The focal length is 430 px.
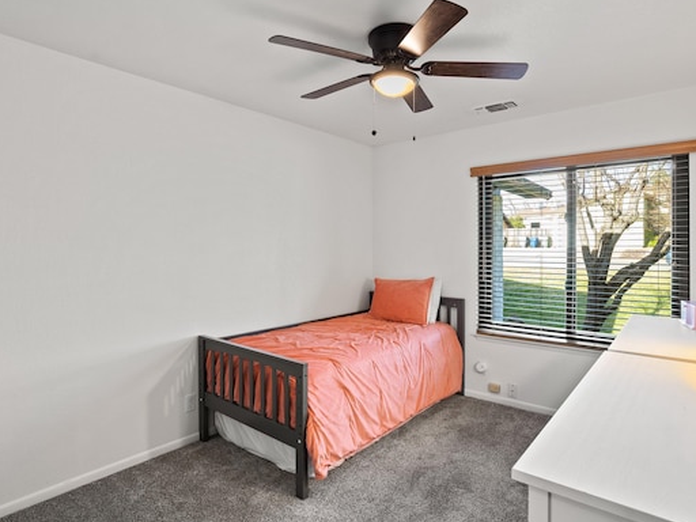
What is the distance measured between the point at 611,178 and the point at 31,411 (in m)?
3.93

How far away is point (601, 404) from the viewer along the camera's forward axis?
1.29 m

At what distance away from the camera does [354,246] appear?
4193 millimetres

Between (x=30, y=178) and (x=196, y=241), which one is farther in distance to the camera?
(x=196, y=241)

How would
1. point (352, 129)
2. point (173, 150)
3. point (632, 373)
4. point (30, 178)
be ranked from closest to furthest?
point (632, 373) < point (30, 178) < point (173, 150) < point (352, 129)

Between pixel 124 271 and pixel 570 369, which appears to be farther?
pixel 570 369

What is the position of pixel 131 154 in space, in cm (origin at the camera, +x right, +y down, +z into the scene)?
(-132, -65, 258)

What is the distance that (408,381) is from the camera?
3053 mm

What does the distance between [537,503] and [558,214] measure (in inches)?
114

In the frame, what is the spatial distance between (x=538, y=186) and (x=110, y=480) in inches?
141

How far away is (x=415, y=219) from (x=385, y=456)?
2.18 meters

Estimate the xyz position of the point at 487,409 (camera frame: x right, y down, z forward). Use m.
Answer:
(1.12, 1.19, 3.43)

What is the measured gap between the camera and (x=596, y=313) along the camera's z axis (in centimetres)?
320

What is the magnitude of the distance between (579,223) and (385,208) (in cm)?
177

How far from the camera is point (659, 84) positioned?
2.71 metres

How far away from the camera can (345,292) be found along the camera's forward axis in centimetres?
413

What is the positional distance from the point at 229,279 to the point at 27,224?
125 cm

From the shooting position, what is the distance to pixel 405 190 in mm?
4148

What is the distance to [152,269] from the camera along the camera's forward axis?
8.85 ft

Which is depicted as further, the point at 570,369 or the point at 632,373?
the point at 570,369

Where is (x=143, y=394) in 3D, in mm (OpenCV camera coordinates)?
(-1265, 826, 2661)

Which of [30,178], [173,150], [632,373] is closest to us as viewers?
[632,373]

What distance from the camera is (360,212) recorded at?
4.28 m
